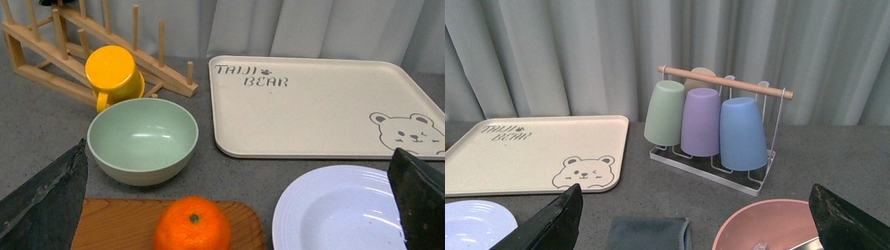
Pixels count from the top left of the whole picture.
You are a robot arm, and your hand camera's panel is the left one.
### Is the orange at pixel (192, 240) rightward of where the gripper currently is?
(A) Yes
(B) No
B

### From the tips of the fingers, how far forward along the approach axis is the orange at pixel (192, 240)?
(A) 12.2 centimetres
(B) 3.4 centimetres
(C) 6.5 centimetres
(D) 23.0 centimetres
A

